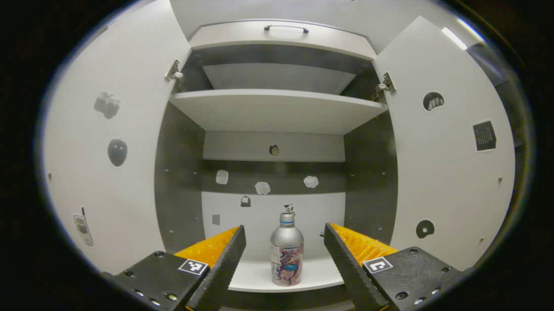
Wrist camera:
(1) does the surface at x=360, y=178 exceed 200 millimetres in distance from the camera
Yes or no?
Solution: yes
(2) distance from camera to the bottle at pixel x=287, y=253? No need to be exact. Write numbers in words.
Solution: two hundred eighteen millimetres
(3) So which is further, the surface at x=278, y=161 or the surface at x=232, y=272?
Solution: the surface at x=278, y=161
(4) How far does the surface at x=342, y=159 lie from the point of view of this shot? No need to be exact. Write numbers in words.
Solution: five hundred twenty-seven millimetres
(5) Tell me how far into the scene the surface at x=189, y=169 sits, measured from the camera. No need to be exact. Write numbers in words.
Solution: three hundred ninety-eight millimetres
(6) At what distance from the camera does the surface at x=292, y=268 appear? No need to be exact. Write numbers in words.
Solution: two hundred sixteen millimetres
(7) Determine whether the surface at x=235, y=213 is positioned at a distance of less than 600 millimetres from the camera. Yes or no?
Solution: yes
